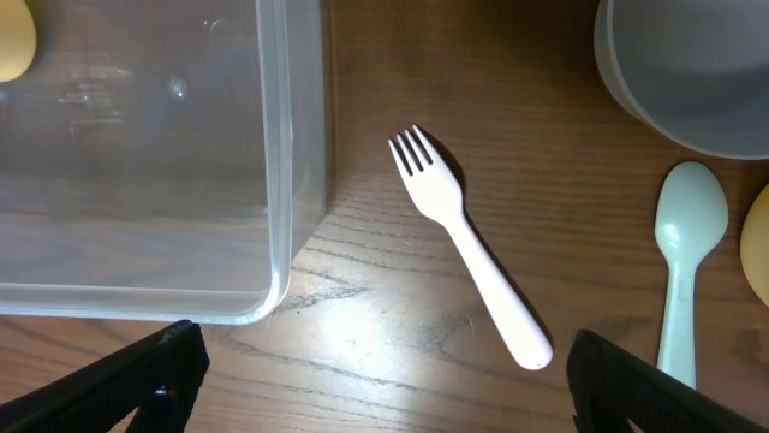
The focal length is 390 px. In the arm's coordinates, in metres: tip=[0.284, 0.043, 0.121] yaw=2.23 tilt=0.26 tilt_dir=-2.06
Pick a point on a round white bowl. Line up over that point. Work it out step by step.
Round white bowl: at (685, 72)
Spot straight below the gripper: (407, 230)
Gap right in the picture ≈ 0.136 m
Gap up in the picture ≈ 0.084 m
Picture right, in the arm's axes = (cos(yaw), sin(yaw)) = (cos(2.23), sin(2.23)) = (-0.612, 0.790)
Picture up, in the arm's axes = (-sin(yaw), cos(yaw)) = (-0.790, -0.612)
Move = gap right × picture right + gap up × picture up = 0.136 × (-0.612, 0.790) + 0.084 × (-0.790, -0.612) = (-0.150, 0.056) m
Goal = tip + move = (0.284, 0.043) + (-0.150, 0.056) = (0.134, 0.099) m
Distance to move = √((-0.150)² + 0.056²) = 0.160 m
Lined up already (within 0.02 m)? 0.160 ≥ 0.02, so no
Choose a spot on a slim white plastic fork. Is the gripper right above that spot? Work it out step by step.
Slim white plastic fork: at (474, 260)
Spot straight below the gripper: (407, 230)
Gap right in the picture ≈ 0.038 m
Gap up in the picture ≈ -0.017 m
Picture right, in the arm's axes = (cos(yaw), sin(yaw)) = (cos(2.23), sin(2.23)) = (-0.612, 0.790)
Picture up, in the arm's axes = (-sin(yaw), cos(yaw)) = (-0.790, -0.612)
Move = gap right × picture right + gap up × picture up = 0.038 × (-0.612, 0.790) + (-0.017) × (-0.790, -0.612) = (-0.010, 0.040) m
Goal = tip + move = (0.284, 0.043) + (-0.010, 0.040) = (0.274, 0.083) m
Distance to move = √((-0.010)² + 0.040²) = 0.041 m
Lined up (within 0.02 m)? 0.041 ≥ 0.02, so no
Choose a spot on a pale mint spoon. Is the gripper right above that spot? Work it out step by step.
Pale mint spoon: at (686, 251)
Spot straight below the gripper: (407, 230)
Gap right in the picture ≈ 0.146 m
Gap up in the picture ≈ -0.006 m
Picture right, in the arm's axes = (cos(yaw), sin(yaw)) = (cos(2.23), sin(2.23)) = (-0.612, 0.790)
Picture up, in the arm's axes = (-sin(yaw), cos(yaw)) = (-0.790, -0.612)
Move = gap right × picture right + gap up × picture up = 0.146 × (-0.612, 0.790) + (-0.006) × (-0.790, -0.612) = (-0.085, 0.119) m
Goal = tip + move = (0.284, 0.043) + (-0.085, 0.119) = (0.199, 0.162) m
Distance to move = √((-0.085)² + 0.119²) = 0.146 m
Lined up (within 0.02 m)? 0.146 ≥ 0.02, so no
